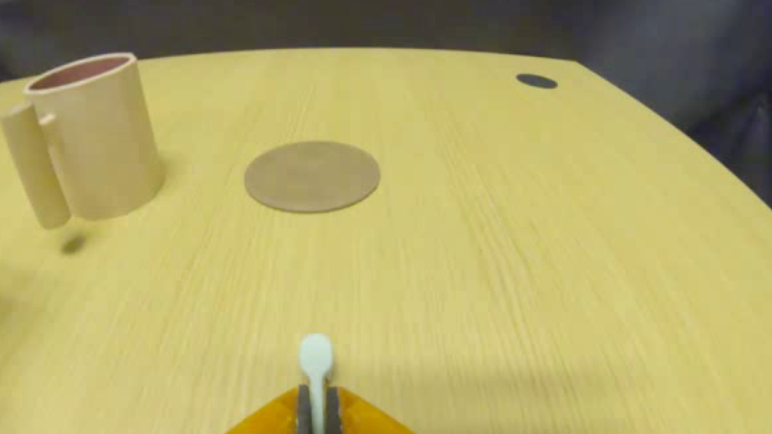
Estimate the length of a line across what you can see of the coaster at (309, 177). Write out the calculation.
True span ~ 9.6 cm
Edges: (245, 176), (380, 176)
Span in the image = 380 - 245 = 135 px
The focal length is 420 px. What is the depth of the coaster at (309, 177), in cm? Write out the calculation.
Depth = focal length * true span / span in the image = 420 * 9.6 / 135 = 29.9 cm
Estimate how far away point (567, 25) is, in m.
0.51
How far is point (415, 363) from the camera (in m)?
0.17
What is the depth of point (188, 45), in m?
0.61
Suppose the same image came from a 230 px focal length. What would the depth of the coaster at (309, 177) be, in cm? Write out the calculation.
Depth = focal length * true span / span in the image = 230 * 9.6 / 135 = 16.4 cm
